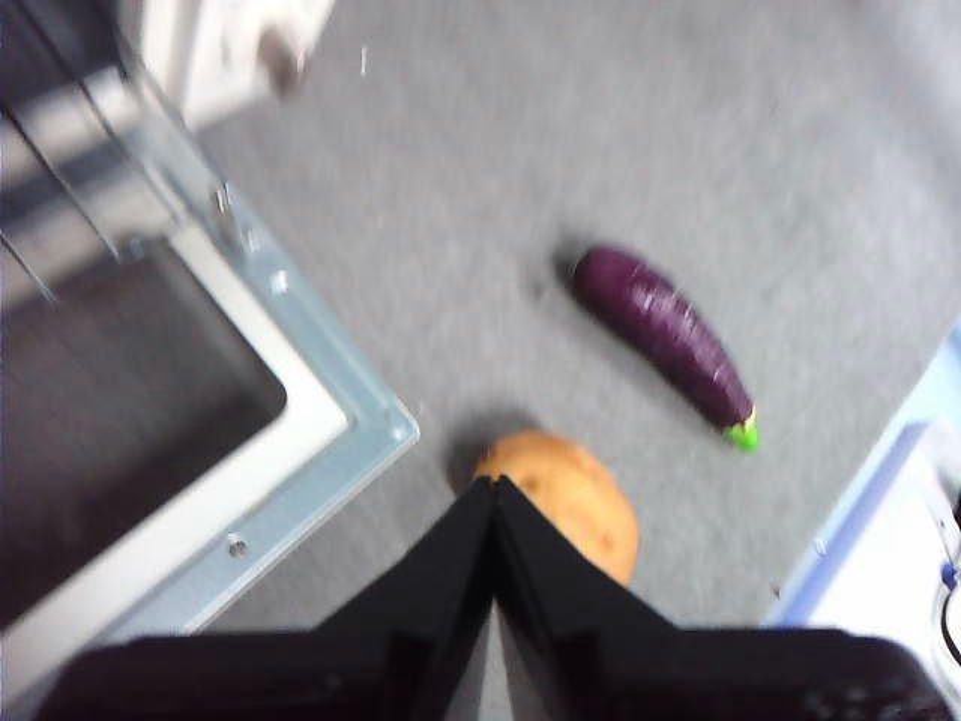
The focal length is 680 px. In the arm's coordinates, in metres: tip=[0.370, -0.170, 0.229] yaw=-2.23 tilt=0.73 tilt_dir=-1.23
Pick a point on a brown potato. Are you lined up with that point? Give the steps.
Brown potato: pixel (565, 481)
Spot straight below the gripper: (313, 527)
Gap right in the picture ≈ 0.115 m
Gap up in the picture ≈ 0.020 m
Picture right, in the arm's axes = (cos(yaw), sin(yaw)) = (cos(-2.23), sin(-2.23)) = (-0.612, -0.790)
Picture up, in the arm's axes = (-sin(yaw), cos(yaw)) = (0.790, -0.612)
Move = gap right × picture right + gap up × picture up = 0.115 × (-0.612, -0.790) + 0.020 × (0.790, -0.612) = (-0.055, -0.103) m
New position = tip + move = (0.370, -0.170) + (-0.055, -0.103) = (0.315, -0.273) m
Length of the move = √((-0.055)² + (-0.103)²) = 0.117 m
Lined up (within 0.02 m)? 0.117 ≥ 0.02, so no
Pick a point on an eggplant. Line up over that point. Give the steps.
Eggplant: pixel (616, 284)
Spot straight below the gripper: (313, 527)
Gap right in the picture ≈ 0.169 m
Gap up in the picture ≈ 0.135 m
Picture right, in the arm's axes = (cos(yaw), sin(yaw)) = (cos(-2.23), sin(-2.23)) = (-0.612, -0.790)
Picture up, in the arm's axes = (-sin(yaw), cos(yaw)) = (0.790, -0.612)
Move = gap right × picture right + gap up × picture up = 0.169 × (-0.612, -0.790) + 0.135 × (0.790, -0.612) = (0.003, -0.216) m
New position = tip + move = (0.370, -0.170) + (0.003, -0.216) = (0.373, -0.386) m
Length of the move = √(0.003² + (-0.216)²) = 0.216 m
Lined up already (within 0.02 m)? 0.216 ≥ 0.02, so no
